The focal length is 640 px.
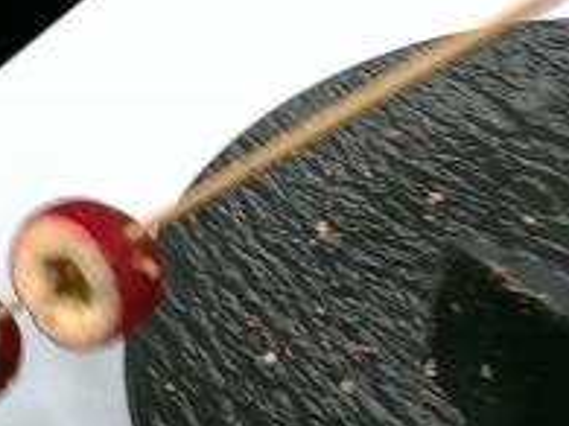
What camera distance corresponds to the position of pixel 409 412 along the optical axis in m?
0.17

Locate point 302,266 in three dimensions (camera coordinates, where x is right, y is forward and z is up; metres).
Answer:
(0.005, 0.218, -0.018)

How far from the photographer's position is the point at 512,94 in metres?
0.23

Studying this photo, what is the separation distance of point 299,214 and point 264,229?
0.044 feet

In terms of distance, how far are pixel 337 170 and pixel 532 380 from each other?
0.533ft

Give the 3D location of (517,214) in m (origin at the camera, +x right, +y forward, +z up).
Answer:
(0.068, 0.206, -0.001)

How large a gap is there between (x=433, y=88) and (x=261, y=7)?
17.0 centimetres

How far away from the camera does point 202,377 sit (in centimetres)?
19.3

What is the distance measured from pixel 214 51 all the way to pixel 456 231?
0.684 feet

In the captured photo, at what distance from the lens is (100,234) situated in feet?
0.37

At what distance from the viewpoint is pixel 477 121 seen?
23.3 cm

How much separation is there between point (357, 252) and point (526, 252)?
0.05 meters

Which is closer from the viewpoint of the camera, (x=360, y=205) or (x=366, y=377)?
(x=366, y=377)

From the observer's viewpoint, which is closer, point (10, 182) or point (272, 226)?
point (272, 226)

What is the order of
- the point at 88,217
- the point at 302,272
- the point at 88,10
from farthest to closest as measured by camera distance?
the point at 88,10
the point at 302,272
the point at 88,217

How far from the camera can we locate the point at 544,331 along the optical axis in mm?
81

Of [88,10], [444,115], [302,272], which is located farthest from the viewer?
[88,10]

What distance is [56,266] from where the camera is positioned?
0.11 metres

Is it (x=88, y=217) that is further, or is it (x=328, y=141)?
(x=328, y=141)

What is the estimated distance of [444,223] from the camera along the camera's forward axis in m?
0.21

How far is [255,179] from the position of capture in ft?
0.81

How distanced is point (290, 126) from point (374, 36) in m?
0.09

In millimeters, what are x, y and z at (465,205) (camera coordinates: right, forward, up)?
(56, 215, 2)
